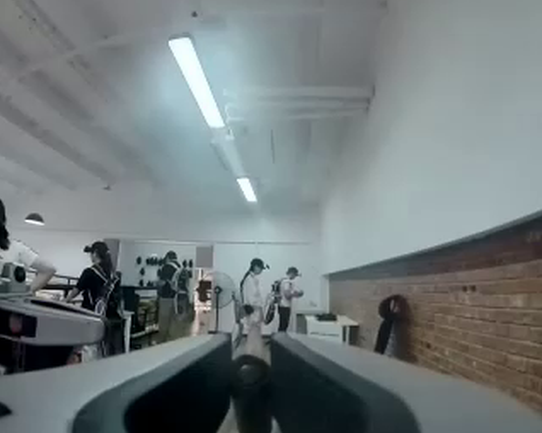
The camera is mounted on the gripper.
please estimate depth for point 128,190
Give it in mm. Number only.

5472

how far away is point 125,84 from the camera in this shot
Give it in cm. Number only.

266.2

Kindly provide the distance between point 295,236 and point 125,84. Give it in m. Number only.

4.106

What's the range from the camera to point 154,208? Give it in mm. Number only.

5420

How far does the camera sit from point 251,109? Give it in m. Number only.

2.275

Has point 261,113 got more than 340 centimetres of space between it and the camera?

no

